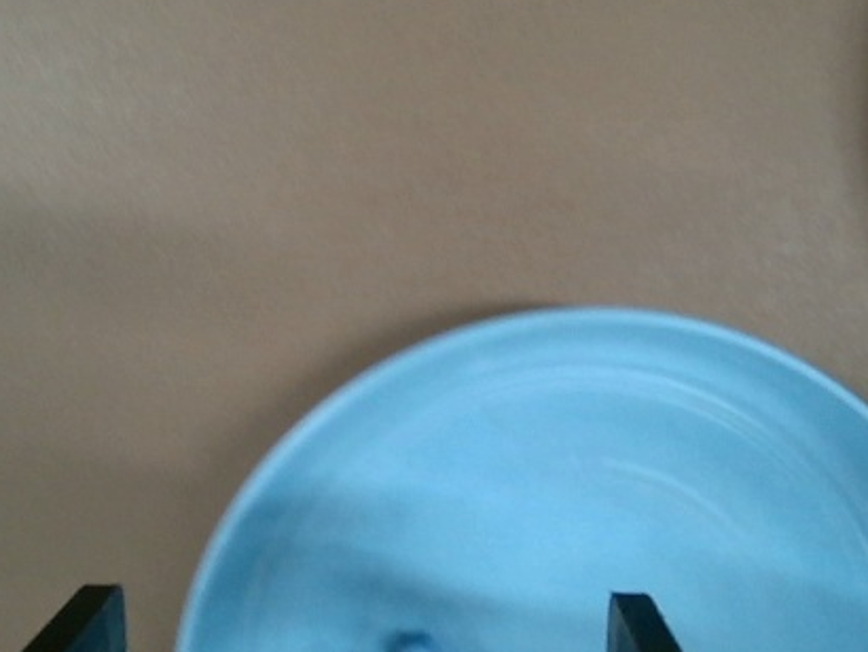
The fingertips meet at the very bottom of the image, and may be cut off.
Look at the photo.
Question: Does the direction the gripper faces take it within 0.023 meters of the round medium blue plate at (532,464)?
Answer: No

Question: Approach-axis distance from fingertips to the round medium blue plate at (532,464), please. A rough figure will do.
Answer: Approx. 0.04 meters

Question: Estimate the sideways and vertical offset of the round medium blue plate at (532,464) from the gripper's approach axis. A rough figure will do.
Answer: 0.04 meters to the right and 0.02 meters up

